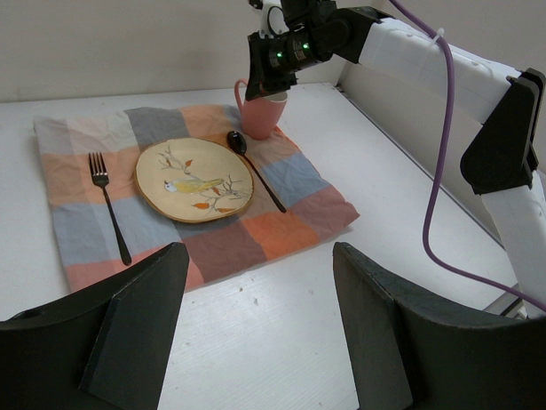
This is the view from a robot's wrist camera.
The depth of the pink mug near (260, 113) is 26.7 inches.
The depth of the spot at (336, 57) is 38.1 inches.
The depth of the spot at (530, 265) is 16.8 inches.
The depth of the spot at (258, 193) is 24.5 inches.
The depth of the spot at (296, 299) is 20.1 inches.
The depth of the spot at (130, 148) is 23.3 inches.
